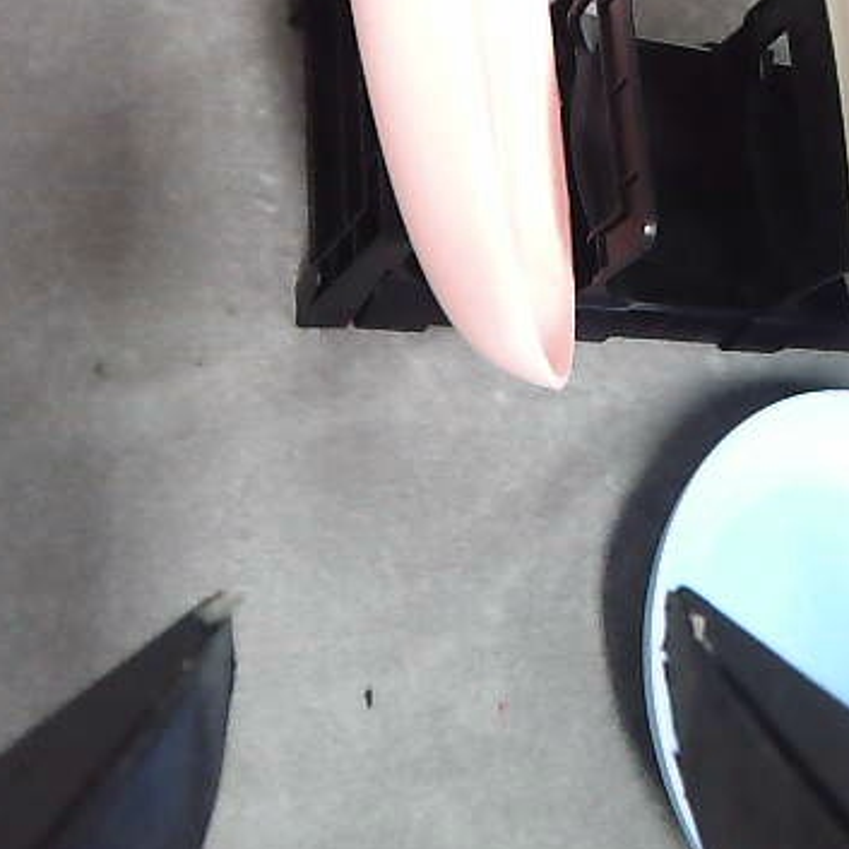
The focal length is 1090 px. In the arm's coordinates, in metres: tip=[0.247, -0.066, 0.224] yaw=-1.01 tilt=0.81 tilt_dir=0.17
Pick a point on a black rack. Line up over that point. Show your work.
Black rack: at (698, 196)
Spot straight below the gripper: (180, 729)
Gap right in the image ≈ 0.173 m
Gap up in the image ≈ 0.195 m
Image right, in the arm's axes = (cos(yaw), sin(yaw)) = (cos(-1.01), sin(-1.01)) = (0.532, -0.847)
Image up, in the arm's axes = (-sin(yaw), cos(yaw)) = (0.847, 0.532)
Move = gap right × image right + gap up × image up = 0.173 × (0.532, -0.847) + 0.195 × (0.847, 0.532) = (0.257, -0.043) m
Goal = tip + move = (0.247, -0.066) + (0.257, -0.043) = (0.504, -0.109) m
Length of the move = √(0.257² + (-0.043)²) = 0.261 m
Already lined up (within 0.02 m)? 0.261 ≥ 0.02, so no
